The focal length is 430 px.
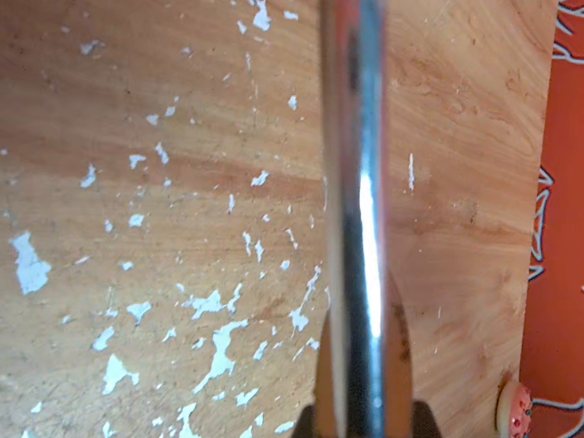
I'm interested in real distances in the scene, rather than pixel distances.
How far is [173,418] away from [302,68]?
0.574 feet

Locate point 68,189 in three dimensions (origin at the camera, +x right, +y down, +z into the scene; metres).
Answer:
(-0.078, -0.011, 0.172)

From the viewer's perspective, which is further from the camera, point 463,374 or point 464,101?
point 463,374

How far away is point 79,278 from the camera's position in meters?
0.179

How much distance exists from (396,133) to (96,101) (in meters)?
0.208

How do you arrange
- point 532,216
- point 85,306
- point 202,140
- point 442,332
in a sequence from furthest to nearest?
point 532,216, point 442,332, point 202,140, point 85,306

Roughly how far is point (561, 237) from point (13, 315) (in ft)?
2.327

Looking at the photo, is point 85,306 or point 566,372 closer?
point 85,306

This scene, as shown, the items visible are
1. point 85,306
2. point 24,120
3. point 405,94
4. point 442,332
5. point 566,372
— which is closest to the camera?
point 24,120

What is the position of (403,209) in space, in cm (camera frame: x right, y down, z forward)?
(9.1, -0.8, 33.7)

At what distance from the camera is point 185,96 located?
0.197 metres

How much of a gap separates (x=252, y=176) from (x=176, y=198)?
0.138 feet

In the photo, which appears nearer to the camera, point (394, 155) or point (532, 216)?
point (394, 155)

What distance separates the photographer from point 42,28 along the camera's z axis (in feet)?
0.518

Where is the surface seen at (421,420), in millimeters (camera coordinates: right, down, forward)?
(25, 35, 81)

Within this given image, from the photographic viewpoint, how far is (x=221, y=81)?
20.7 cm

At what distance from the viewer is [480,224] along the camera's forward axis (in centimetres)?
45.3

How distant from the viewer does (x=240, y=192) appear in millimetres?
225

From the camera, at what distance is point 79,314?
18.1cm

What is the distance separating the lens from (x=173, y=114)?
0.194m

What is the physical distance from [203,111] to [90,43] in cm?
5.1

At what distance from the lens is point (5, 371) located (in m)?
0.168

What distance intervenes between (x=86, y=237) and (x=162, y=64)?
71 millimetres
